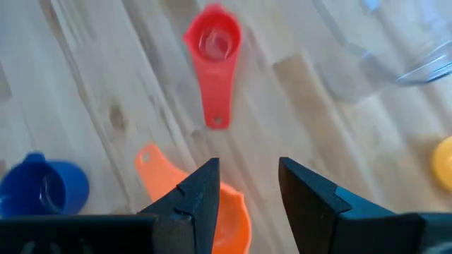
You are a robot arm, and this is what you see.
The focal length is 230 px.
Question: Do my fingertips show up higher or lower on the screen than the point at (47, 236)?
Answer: Higher.

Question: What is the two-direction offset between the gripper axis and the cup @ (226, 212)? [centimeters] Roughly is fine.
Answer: Left by 1 cm, then down by 10 cm.

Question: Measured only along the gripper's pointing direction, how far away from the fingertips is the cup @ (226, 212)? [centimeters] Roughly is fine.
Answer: 8 cm.

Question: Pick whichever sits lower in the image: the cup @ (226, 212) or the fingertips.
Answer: The cup @ (226, 212).

